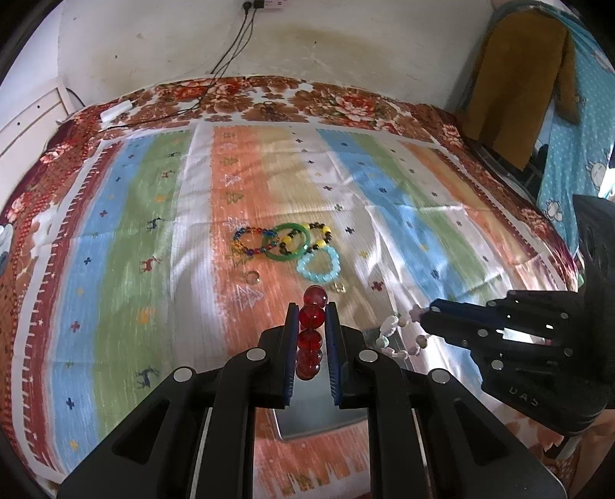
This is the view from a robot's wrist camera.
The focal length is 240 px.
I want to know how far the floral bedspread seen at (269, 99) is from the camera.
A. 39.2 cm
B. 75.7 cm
B. 75.7 cm
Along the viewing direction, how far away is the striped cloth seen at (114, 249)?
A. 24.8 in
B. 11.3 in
B. 11.3 in
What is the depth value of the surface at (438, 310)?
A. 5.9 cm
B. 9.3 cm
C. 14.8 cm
C. 14.8 cm
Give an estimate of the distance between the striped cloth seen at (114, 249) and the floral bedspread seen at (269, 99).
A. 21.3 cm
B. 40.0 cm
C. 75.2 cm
C. 75.2 cm
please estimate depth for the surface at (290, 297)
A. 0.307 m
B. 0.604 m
A. 0.307 m
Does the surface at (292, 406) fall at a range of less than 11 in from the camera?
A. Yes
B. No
A. Yes
